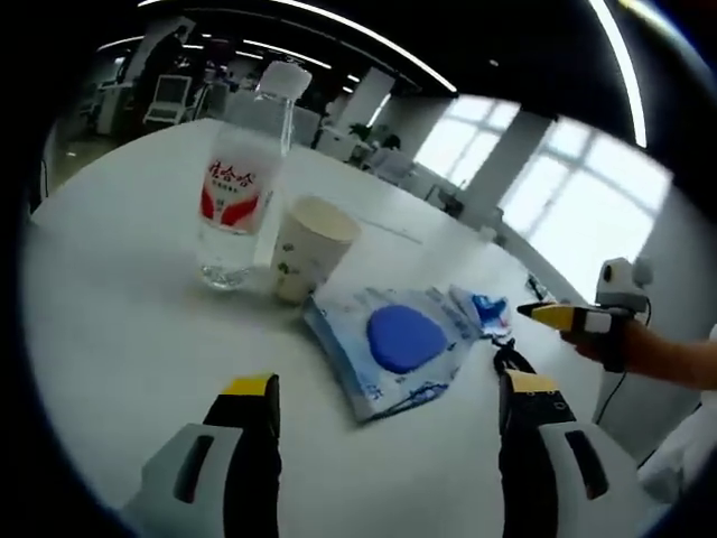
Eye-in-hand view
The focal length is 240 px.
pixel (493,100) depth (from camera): 111.0 inches.
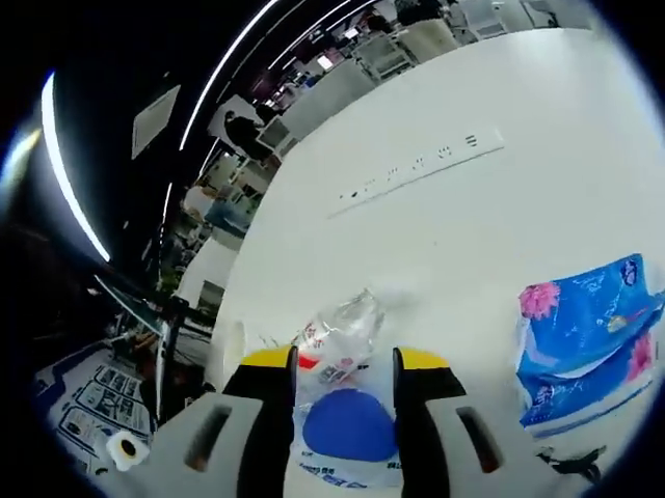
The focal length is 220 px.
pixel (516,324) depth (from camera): 4.6 inches.
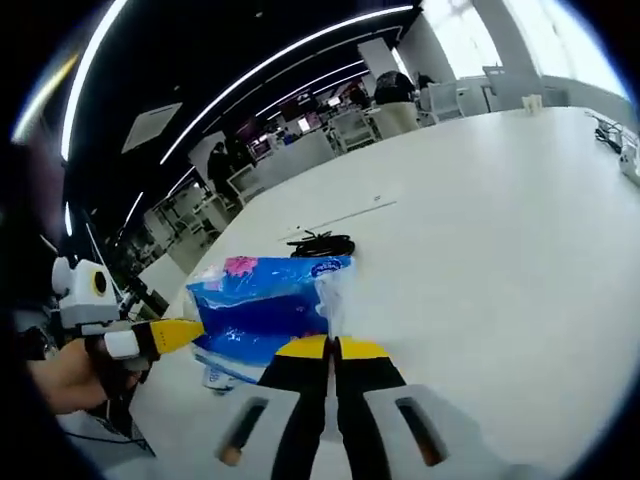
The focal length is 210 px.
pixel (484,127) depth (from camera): 20.0 inches.
